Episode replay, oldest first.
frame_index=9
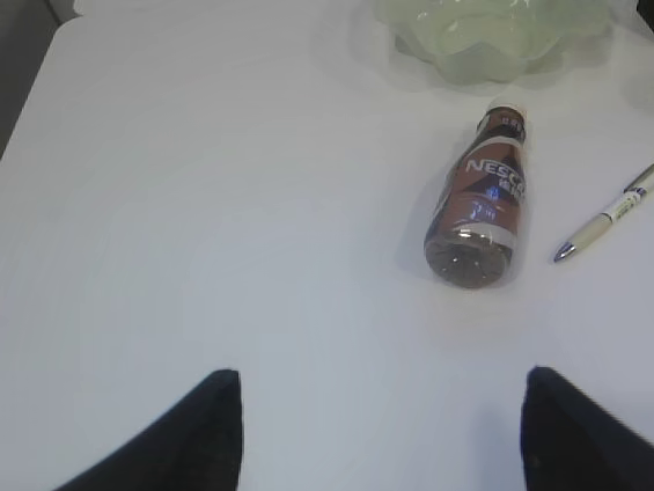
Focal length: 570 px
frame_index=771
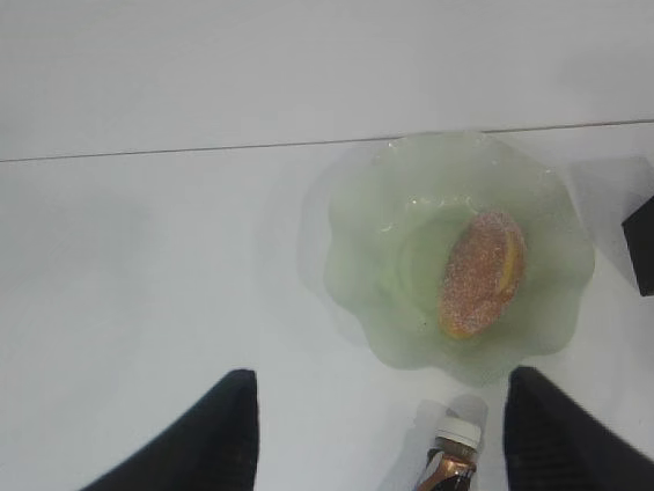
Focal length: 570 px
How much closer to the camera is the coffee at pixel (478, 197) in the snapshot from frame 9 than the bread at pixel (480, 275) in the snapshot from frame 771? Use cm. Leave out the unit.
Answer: 7.7
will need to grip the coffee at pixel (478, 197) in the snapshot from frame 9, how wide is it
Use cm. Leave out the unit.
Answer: 5.4
